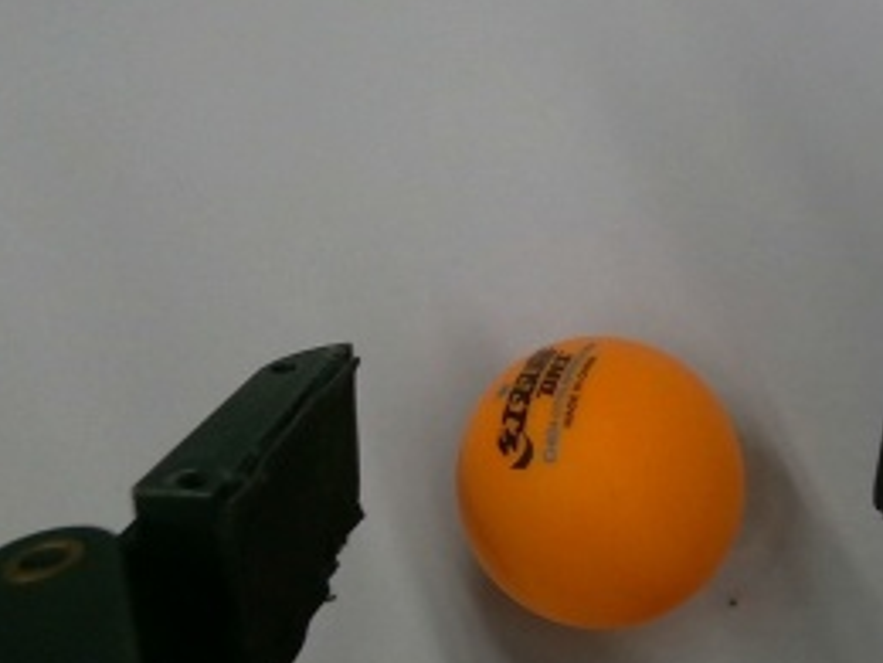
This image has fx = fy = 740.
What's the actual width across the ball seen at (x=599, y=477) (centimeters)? Roughly 3.9 cm.
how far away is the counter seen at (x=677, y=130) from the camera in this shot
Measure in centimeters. 14.2 cm, roughly.
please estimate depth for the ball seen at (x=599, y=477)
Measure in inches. Somewhere near 3.6 in.
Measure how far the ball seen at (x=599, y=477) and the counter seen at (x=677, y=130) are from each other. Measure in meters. Around 0.078 m.
